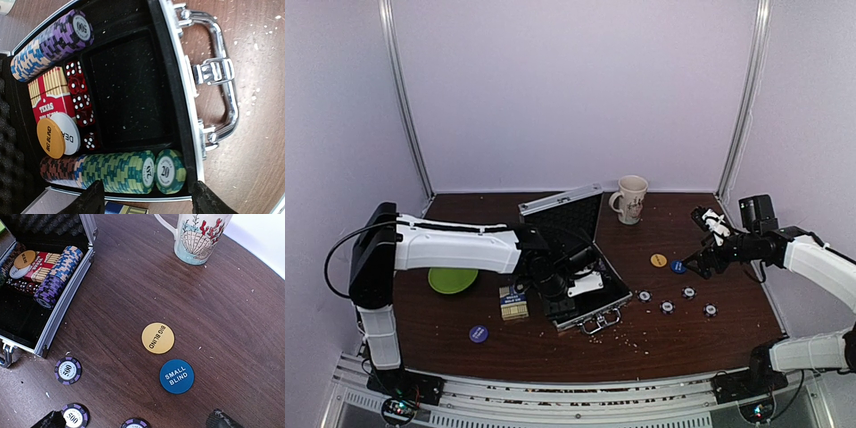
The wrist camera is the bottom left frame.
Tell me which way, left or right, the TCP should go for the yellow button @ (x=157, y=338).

Right

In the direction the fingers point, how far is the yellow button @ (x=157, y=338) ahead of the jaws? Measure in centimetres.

About 16 centimetres

